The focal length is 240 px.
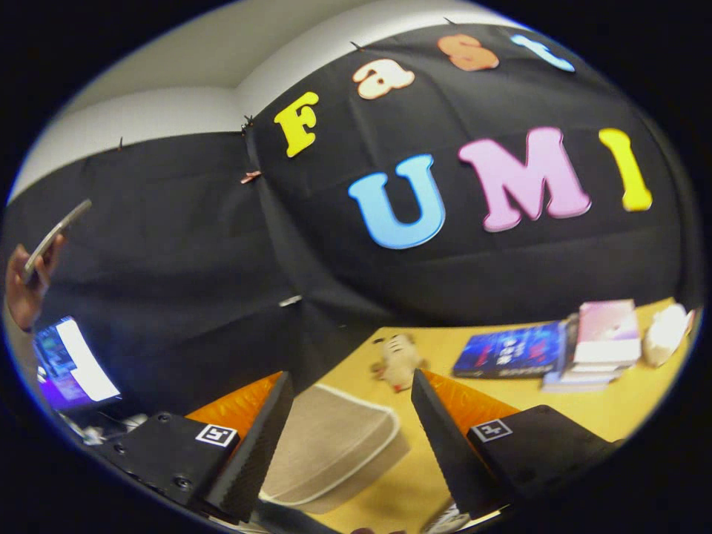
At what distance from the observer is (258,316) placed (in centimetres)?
98.0

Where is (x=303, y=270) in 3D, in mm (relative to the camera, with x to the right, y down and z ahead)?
(-247, 17, 1133)

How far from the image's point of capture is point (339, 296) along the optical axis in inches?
43.07

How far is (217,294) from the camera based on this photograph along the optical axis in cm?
89.4

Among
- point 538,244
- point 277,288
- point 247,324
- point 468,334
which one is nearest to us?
point 538,244

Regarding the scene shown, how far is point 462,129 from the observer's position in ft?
1.947

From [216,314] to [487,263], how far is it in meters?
1.023

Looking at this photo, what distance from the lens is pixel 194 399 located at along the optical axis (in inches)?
25.28

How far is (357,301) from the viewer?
1064 mm

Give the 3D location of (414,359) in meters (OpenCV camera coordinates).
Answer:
(0.157, 0.279, 0.589)

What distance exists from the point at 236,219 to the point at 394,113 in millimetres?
883

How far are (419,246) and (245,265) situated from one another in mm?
752

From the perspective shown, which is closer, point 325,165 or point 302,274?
point 325,165

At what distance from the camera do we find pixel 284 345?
100.4 cm

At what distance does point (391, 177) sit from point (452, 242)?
32.9cm

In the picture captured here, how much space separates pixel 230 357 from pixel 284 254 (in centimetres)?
60.3

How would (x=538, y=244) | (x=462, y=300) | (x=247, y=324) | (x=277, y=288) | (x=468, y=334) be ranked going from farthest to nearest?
(x=277, y=288) → (x=247, y=324) → (x=462, y=300) → (x=468, y=334) → (x=538, y=244)

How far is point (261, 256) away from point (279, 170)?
50.9 centimetres

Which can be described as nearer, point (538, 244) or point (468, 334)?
point (538, 244)

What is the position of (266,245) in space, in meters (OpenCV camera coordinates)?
(-0.438, -0.122, 1.137)

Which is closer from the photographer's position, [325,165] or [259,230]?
[325,165]

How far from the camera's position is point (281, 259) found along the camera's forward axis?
3.772 feet

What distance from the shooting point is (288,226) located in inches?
45.32
